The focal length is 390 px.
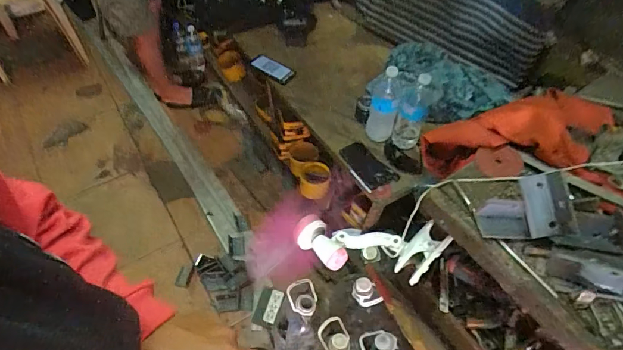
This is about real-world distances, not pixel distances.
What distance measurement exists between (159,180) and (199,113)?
1.064 ft

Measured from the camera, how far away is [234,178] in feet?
5.206

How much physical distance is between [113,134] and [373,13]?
1.162 metres

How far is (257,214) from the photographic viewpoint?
149.1cm

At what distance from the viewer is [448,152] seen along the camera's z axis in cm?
84.2

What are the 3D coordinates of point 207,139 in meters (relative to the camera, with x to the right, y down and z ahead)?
(-0.439, -0.149, 1.650)

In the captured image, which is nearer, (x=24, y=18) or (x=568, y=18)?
(x=568, y=18)

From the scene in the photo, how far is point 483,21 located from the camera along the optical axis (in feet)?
3.883

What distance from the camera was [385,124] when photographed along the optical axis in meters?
1.202

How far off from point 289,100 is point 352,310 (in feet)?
2.392

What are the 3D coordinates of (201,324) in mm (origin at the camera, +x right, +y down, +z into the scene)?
(-100, 134, 350)

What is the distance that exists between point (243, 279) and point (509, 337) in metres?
0.802

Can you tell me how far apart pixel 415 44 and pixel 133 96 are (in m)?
1.213

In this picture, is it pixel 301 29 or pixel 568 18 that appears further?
pixel 301 29

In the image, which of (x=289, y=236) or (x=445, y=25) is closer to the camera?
(x=445, y=25)

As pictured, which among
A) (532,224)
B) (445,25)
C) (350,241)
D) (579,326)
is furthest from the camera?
(445,25)

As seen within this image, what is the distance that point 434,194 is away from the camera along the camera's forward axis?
28.40 inches

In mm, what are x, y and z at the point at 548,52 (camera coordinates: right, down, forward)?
(666, -345, 1139)

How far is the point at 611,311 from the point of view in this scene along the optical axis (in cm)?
61.3

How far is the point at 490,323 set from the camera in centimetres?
90.2

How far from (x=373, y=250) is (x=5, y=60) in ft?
6.077

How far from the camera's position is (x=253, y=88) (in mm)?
1588

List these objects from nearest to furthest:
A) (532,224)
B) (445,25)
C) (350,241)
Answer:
(532,224) < (350,241) < (445,25)
